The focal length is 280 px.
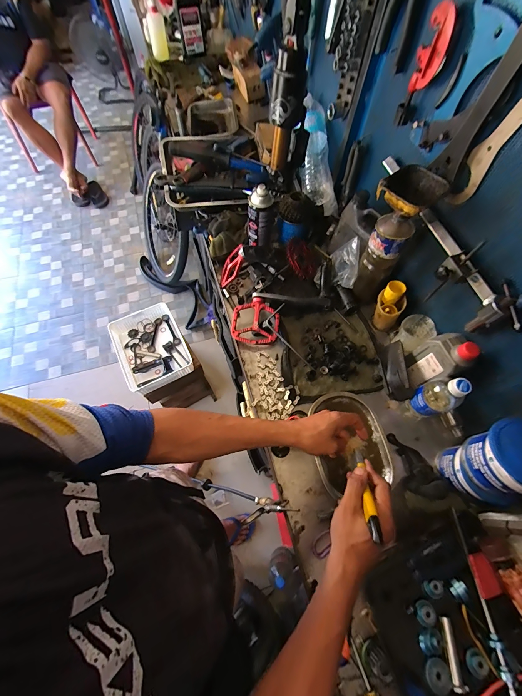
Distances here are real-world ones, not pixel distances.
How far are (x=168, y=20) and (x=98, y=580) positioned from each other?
232.4 cm

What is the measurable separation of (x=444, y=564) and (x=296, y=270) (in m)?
0.67

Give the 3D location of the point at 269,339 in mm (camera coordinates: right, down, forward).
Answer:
(20, -21, 674)

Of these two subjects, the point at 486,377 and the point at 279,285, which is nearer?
the point at 486,377

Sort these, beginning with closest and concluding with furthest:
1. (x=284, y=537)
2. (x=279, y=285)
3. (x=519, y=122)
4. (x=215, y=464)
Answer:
(x=519, y=122), (x=279, y=285), (x=284, y=537), (x=215, y=464)

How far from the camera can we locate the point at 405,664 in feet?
1.33

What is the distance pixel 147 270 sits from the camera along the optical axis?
187.6cm

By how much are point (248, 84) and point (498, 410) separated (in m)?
1.39

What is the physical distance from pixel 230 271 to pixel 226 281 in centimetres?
2.7

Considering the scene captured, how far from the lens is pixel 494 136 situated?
41.2cm

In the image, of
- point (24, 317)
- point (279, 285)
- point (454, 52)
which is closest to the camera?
point (454, 52)

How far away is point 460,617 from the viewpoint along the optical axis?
1.459ft

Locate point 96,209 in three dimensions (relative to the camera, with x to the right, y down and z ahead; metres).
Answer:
(-1.260, -1.063, 2.129)

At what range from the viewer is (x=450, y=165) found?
46.2 centimetres

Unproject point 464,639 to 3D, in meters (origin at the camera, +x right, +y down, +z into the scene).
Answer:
(0.312, 0.447, 0.426)

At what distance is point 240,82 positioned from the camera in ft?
3.99

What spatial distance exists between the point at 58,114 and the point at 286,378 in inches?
98.90

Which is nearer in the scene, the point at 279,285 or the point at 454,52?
the point at 454,52

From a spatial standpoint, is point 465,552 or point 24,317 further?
point 24,317

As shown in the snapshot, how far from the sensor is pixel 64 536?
8.24 inches

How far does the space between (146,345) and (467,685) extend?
47.36 inches

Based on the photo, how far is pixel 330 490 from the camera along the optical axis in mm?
546

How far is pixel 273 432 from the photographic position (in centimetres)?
44.4
